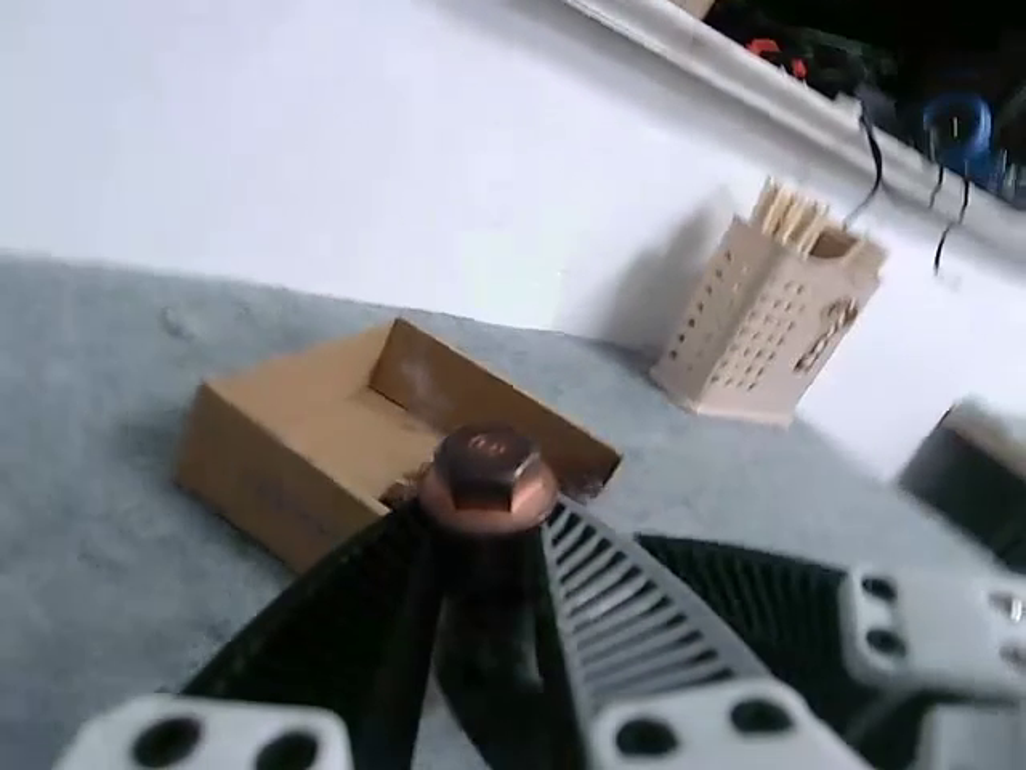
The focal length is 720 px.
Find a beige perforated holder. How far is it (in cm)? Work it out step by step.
Position in the image: (770, 321)
Edges: (699, 412), (828, 219)
Size in pixels = sqrt((828 - 699)**2 + (412 - 219)**2) = 232 px
Actual size ~ 19.6 cm
Depth = focal length * actual size / size in pixels = 720 * 19.6 / 232 = 60.8 cm
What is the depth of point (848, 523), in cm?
55.4
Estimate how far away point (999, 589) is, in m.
0.118
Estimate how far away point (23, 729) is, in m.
0.200
